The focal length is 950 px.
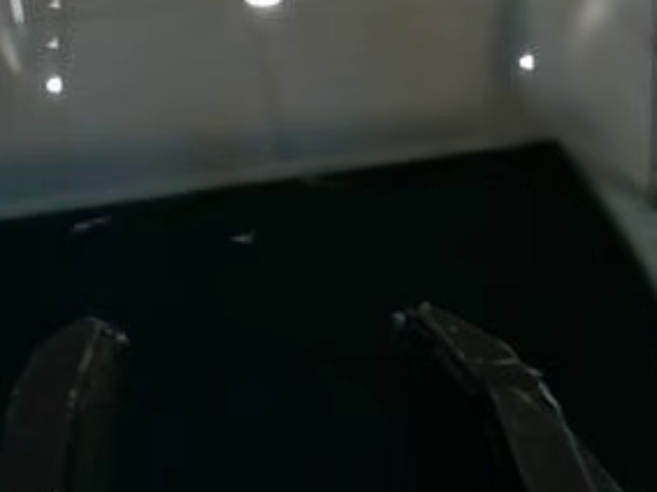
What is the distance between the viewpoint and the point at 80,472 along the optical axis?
0.262 ft

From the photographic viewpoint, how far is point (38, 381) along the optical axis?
0.287ft

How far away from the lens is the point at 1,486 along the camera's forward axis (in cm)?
7.4

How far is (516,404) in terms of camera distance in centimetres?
8.7
